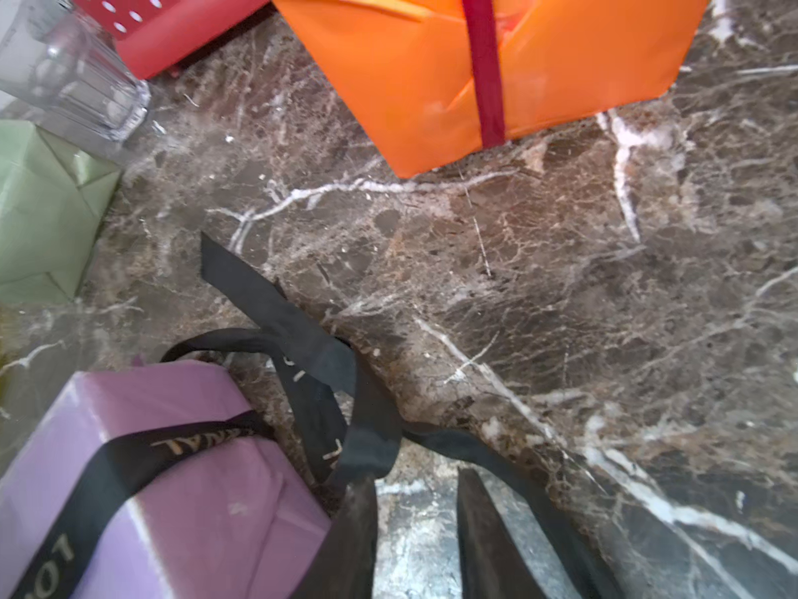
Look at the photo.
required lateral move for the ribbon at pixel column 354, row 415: left
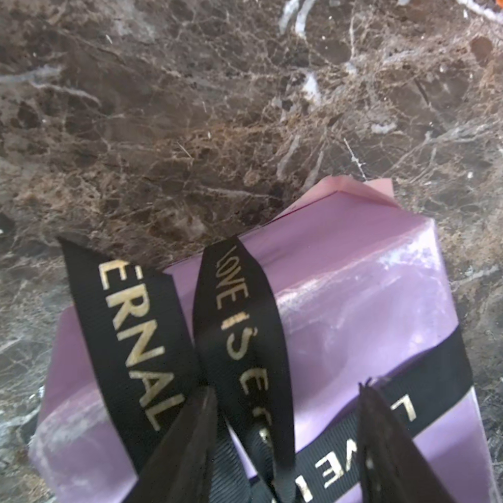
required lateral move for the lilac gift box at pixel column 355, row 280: right
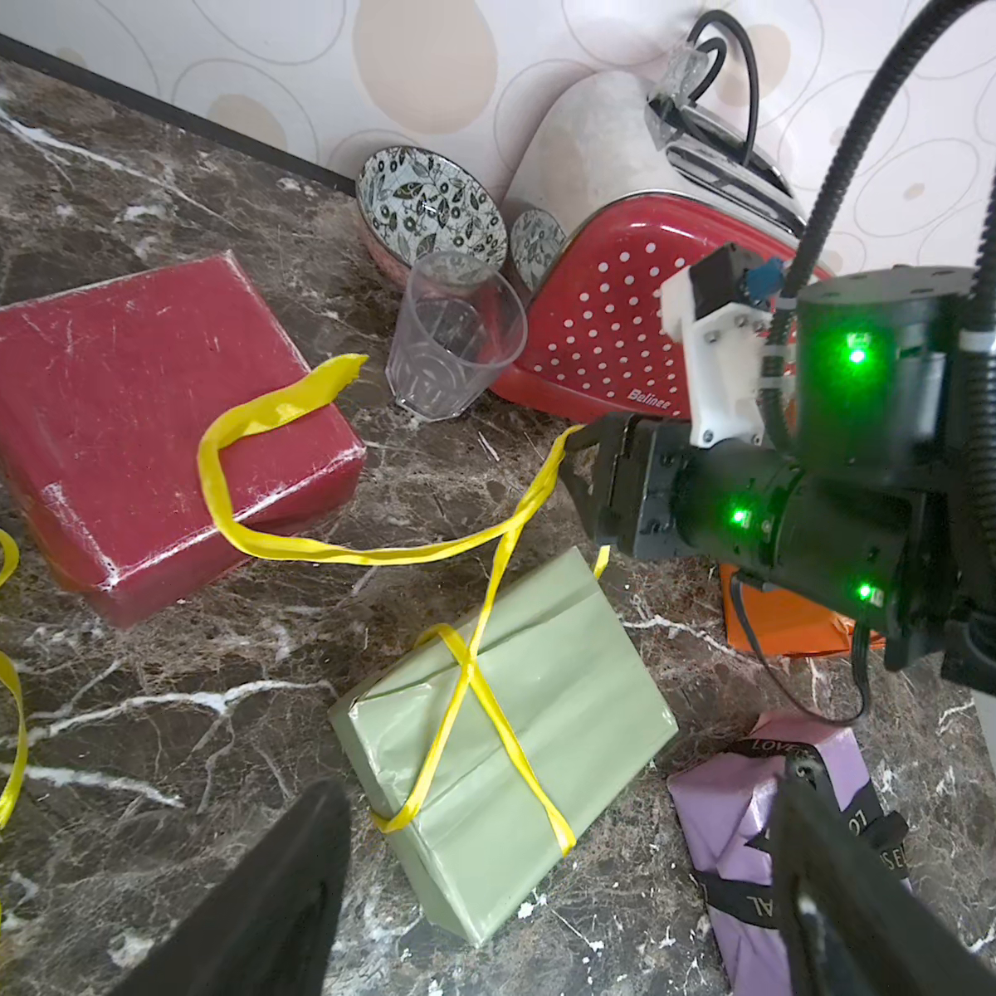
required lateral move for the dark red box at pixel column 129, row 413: left
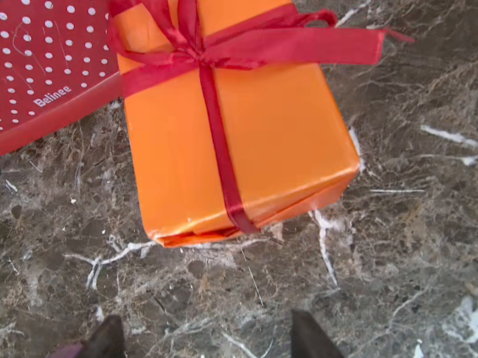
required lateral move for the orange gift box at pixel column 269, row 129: right
